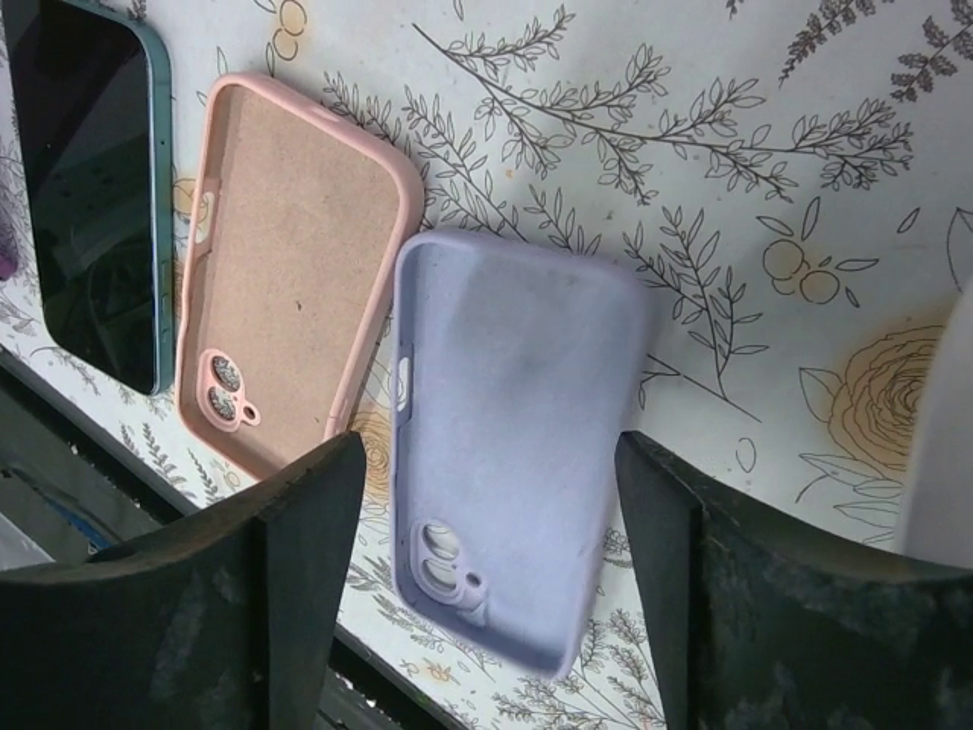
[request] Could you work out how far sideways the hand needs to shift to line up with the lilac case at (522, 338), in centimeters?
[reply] 1 centimeter to the right
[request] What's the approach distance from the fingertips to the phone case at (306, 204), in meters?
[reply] 0.08 meters
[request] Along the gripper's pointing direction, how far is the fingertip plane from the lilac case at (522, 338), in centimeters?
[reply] 4 centimeters
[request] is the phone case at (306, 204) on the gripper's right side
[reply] No
